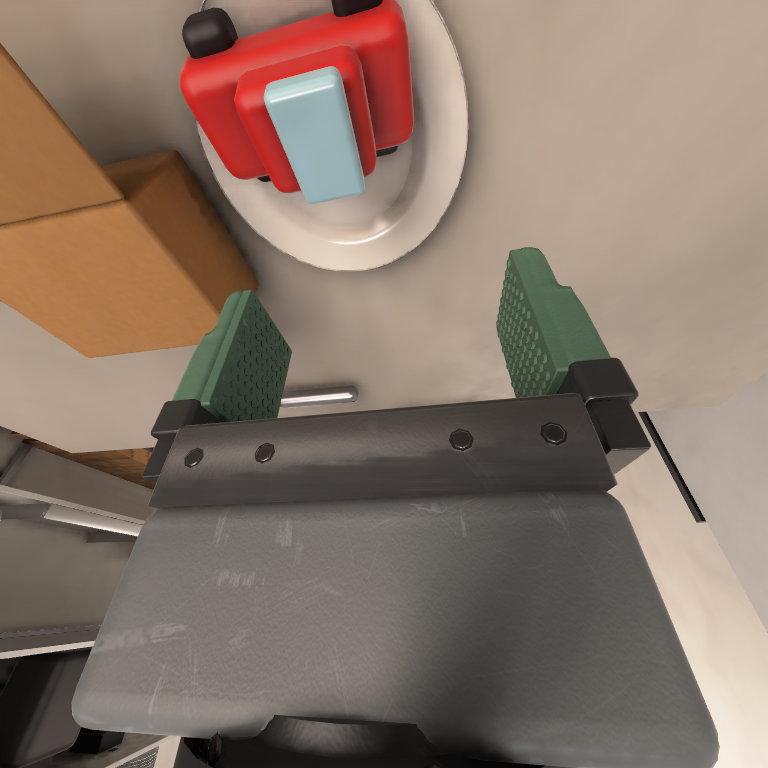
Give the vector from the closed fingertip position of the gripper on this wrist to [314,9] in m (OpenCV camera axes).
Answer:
(-0.036, -0.164, 0.033)

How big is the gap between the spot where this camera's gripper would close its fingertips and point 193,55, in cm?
16.6

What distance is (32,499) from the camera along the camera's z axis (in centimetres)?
105.2

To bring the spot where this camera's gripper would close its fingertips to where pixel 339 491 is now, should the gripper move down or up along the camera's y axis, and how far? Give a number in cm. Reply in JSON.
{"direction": "down", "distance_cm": 5.3}

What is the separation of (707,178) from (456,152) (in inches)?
7.91

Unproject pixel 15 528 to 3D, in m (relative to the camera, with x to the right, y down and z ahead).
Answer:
(-1.569, 0.615, 1.310)

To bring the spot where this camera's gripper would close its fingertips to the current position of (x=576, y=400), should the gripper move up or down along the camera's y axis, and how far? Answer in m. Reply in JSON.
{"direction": "down", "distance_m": 0.035}

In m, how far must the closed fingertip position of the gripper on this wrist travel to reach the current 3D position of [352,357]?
0.292

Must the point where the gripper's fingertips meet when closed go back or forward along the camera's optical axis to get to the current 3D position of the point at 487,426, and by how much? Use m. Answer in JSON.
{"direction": "back", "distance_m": 0.064}

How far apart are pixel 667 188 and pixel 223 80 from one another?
1.038 feet

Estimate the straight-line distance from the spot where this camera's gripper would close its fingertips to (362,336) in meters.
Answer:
0.258

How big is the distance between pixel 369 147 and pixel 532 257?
0.118m

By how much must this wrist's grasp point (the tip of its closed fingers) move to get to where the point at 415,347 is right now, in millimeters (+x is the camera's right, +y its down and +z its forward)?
(42, -16, 272)

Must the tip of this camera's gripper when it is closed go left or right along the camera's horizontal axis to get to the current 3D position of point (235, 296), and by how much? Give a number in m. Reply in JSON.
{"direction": "left", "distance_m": 0.055}

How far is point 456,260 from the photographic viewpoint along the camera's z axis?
11.64 inches

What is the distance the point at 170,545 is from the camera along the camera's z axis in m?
0.060

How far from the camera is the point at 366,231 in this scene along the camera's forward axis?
26.3 cm

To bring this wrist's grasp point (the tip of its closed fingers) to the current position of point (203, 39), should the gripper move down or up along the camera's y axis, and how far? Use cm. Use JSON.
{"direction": "up", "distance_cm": 13.6}

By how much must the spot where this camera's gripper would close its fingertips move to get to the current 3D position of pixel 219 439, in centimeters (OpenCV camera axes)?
(-3.8, 4.4, -5.4)

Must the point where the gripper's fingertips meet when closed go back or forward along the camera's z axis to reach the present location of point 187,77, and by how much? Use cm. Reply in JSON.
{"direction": "forward", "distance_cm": 2.6}
